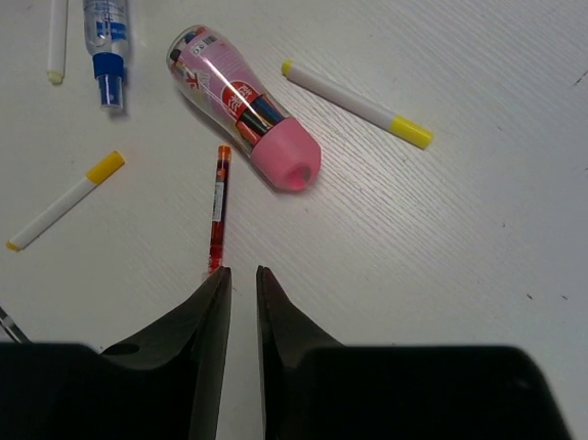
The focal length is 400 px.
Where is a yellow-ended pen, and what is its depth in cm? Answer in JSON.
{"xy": [358, 105], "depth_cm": 29.4}
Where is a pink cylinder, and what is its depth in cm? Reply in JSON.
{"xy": [250, 107], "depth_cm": 26.8}
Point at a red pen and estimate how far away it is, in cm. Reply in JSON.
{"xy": [218, 210], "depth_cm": 30.5}
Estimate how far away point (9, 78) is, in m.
0.346
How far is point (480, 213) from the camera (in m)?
0.281
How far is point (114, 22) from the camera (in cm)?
31.1
